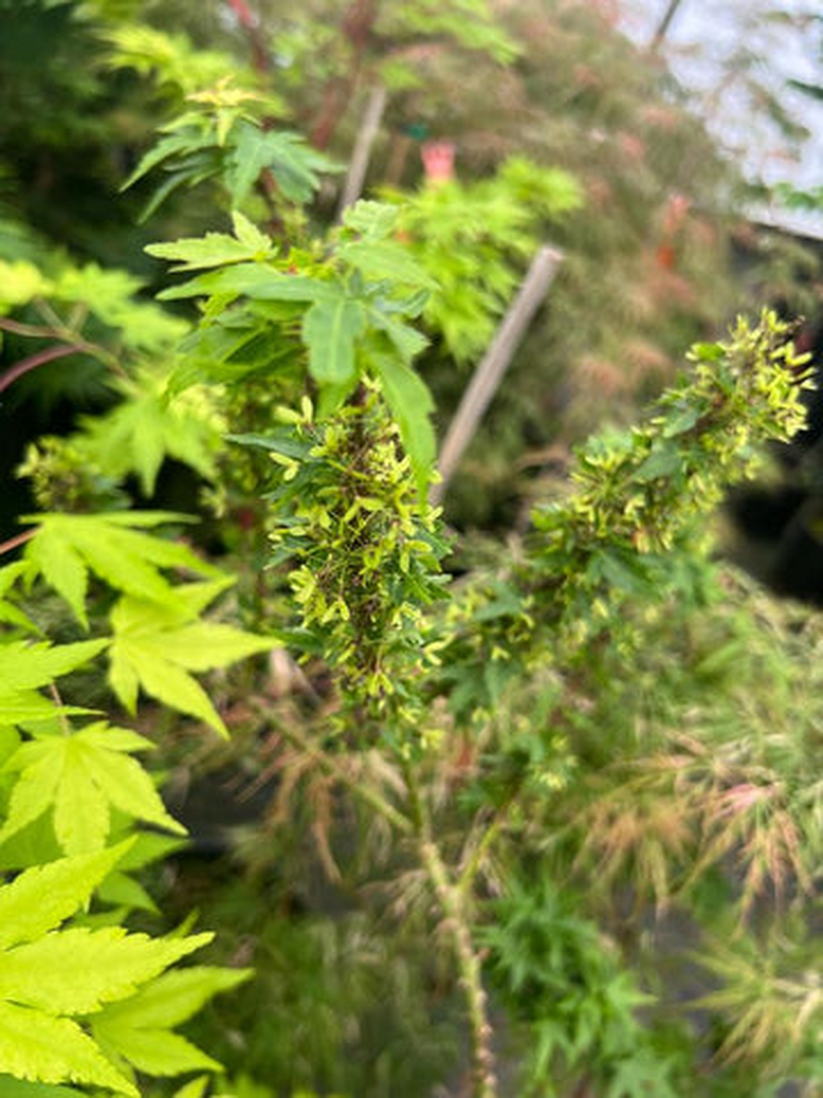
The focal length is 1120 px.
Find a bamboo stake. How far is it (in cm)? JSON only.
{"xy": [494, 364], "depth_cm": 47.6}
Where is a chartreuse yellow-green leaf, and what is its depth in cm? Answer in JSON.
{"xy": [108, 554], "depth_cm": 34.8}
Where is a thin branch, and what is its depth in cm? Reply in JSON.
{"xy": [346, 778], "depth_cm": 40.9}
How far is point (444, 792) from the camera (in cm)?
50.6
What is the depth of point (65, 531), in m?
0.351
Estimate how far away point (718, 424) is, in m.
0.313
